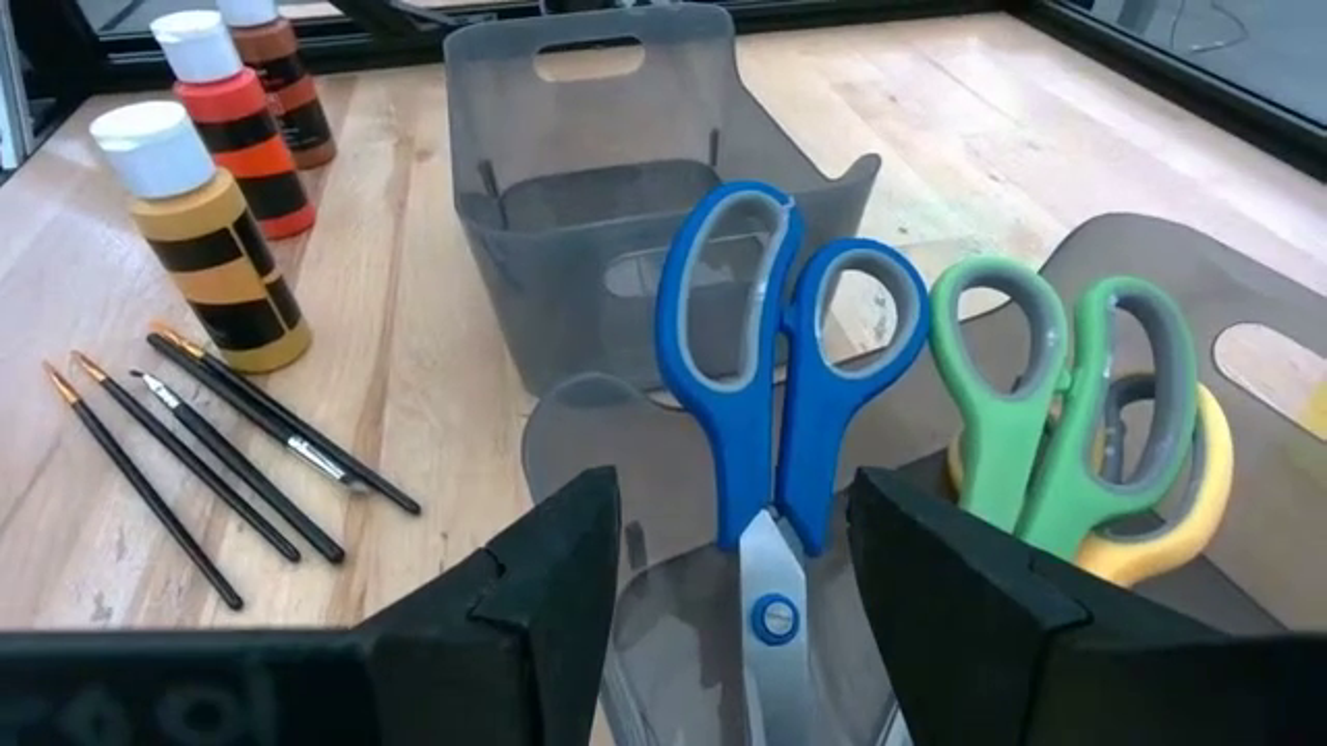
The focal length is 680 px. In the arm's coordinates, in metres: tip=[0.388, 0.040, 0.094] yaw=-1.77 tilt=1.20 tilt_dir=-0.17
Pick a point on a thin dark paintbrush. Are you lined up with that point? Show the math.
Thin dark paintbrush: at (71, 396)
Where the gripper would land if lowered straight down: (728, 678)
Error right in the picture ≈ -0.251 m
Error up in the picture ≈ 0.122 m
Picture right, in the arm's axes = (cos(yaw), sin(yaw)) = (cos(-1.77), sin(-1.77)) = (-0.198, -0.980)
Picture up, in the arm's axes = (-sin(yaw), cos(yaw)) = (0.980, -0.198)
Move = error right × picture right + error up × picture up = -0.251 × (-0.198, -0.980) + 0.122 × (0.980, -0.198) = (0.169, 0.222) m
Goal = tip + move = (0.388, 0.040) + (0.169, 0.222) = (0.557, 0.262) m
Distance to move = √(0.169² + 0.222²) = 0.279 m
Lined up (within 0.02 m)? 0.279 ≥ 0.02, so no
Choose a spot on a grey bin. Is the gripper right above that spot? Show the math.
Grey bin: at (591, 156)
Where the gripper would land if lowered straight down: (728, 678)
Error right in the picture ≈ -0.058 m
Error up in the picture ≈ 0.293 m
Picture right, in the arm's axes = (cos(yaw), sin(yaw)) = (cos(-1.77), sin(-1.77)) = (-0.198, -0.980)
Picture up, in the arm's axes = (-sin(yaw), cos(yaw)) = (0.980, -0.198)
Move = error right × picture right + error up × picture up = -0.058 × (-0.198, -0.980) + 0.293 × (0.980, -0.198) = (0.299, -0.001) m
Goal = tip + move = (0.388, 0.040) + (0.299, -0.001) = (0.687, 0.039) m
Distance to move = √(0.299² + (-0.001)²) = 0.299 m
Lined up (within 0.02 m)? 0.299 ≥ 0.02, so no
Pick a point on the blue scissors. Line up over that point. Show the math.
Blue scissors: at (826, 392)
Where the gripper would land if lowered straight down: (728, 678)
Error right in the picture ≈ 0.028 m
Error up in the picture ≈ 0.058 m
Picture right, in the arm's axes = (cos(yaw), sin(yaw)) = (cos(-1.77), sin(-1.77)) = (-0.198, -0.980)
Picture up, in the arm's axes = (-sin(yaw), cos(yaw)) = (0.980, -0.198)
Move = error right × picture right + error up × picture up = 0.028 × (-0.198, -0.980) + 0.058 × (0.980, -0.198) = (0.051, -0.039) m
Goal = tip + move = (0.388, 0.040) + (0.051, -0.039) = (0.439, 0.001) m
Distance to move = √(0.051² + (-0.039)²) = 0.064 m
Lined up before the move (within 0.02 m)? 0.064 ≥ 0.02, so no
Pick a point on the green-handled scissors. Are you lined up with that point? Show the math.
Green-handled scissors: at (1039, 494)
Where the gripper would land if lowered straight down: (728, 678)
Error right in the picture ≈ 0.078 m
Error up in the picture ≈ 0.036 m
Picture right, in the arm's axes = (cos(yaw), sin(yaw)) = (cos(-1.77), sin(-1.77)) = (-0.198, -0.980)
Picture up, in the arm's axes = (-sin(yaw), cos(yaw)) = (0.980, -0.198)
Move = error right × picture right + error up × picture up = 0.078 × (-0.198, -0.980) + 0.036 × (0.980, -0.198) = (0.020, -0.084) m
Goal = tip + move = (0.388, 0.040) + (0.020, -0.084) = (0.408, -0.044) m
Distance to move = √(0.020² + (-0.084)²) = 0.086 m
Lined up (within 0.02 m)? 0.086 ≥ 0.02, so no
